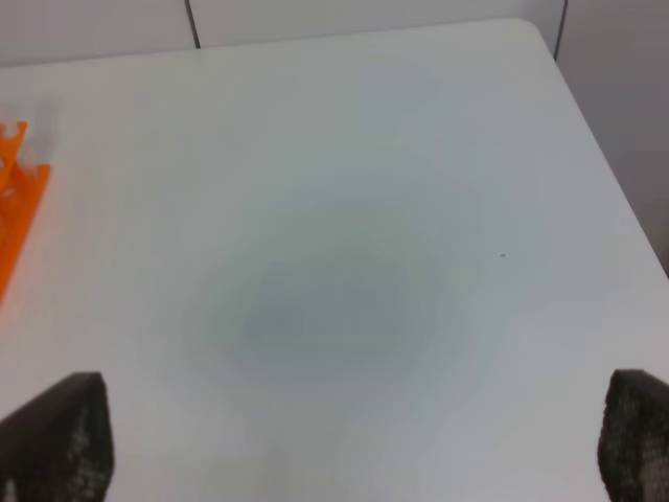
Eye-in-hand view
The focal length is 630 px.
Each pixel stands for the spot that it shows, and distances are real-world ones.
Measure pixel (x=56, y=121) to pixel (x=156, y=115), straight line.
Around 3.5 inches.
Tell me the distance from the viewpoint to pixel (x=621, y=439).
About 4.5 inches.
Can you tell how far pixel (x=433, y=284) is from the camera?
Pixel (x=433, y=284) sits about 17.3 inches away.
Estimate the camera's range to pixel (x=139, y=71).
About 25.0 inches from the camera.
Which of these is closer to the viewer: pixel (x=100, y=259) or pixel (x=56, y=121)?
pixel (x=100, y=259)
